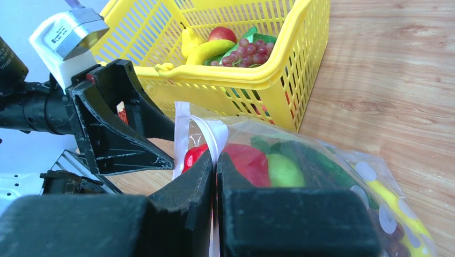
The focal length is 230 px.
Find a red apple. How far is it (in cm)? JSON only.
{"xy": [221, 33], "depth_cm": 55.4}
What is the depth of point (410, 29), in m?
0.43
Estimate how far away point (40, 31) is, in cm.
19.0
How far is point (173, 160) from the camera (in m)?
0.26
